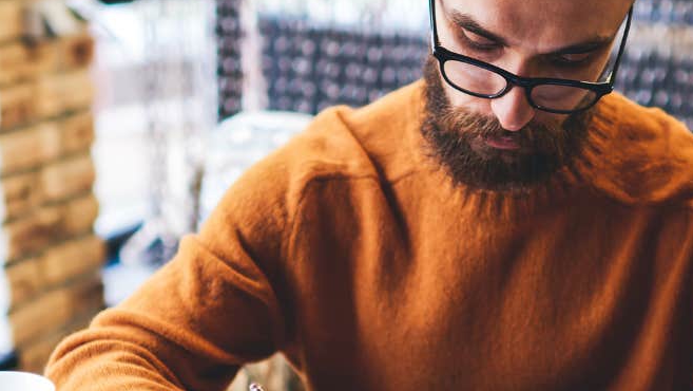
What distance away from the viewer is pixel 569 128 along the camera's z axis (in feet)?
3.98

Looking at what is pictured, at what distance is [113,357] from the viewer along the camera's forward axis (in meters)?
1.20

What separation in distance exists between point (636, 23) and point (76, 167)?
150 centimetres

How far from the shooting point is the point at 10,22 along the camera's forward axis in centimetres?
247

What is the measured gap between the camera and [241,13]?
3017mm

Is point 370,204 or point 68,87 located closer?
point 370,204

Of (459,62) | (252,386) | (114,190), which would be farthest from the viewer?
(114,190)

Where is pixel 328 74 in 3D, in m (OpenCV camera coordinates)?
(-0.04, -0.31, 3.24)

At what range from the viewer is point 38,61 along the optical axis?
256 centimetres

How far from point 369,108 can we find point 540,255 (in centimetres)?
26

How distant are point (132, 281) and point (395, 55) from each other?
830mm

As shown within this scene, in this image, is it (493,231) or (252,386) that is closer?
(252,386)

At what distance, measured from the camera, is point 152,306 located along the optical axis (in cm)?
128

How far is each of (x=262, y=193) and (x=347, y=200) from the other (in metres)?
0.09

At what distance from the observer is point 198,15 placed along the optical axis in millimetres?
2980

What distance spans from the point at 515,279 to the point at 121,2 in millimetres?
1877

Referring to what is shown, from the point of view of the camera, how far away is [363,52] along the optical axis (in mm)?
3179

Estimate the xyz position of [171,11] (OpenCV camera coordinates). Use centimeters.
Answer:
(-39, -41, 289)

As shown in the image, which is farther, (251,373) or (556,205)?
(251,373)

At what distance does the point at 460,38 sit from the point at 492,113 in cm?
8

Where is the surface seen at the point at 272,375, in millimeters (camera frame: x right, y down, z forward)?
(-95, 234, 1670)

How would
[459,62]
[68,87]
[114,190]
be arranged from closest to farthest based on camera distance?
[459,62], [68,87], [114,190]

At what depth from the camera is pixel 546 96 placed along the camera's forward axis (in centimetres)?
116
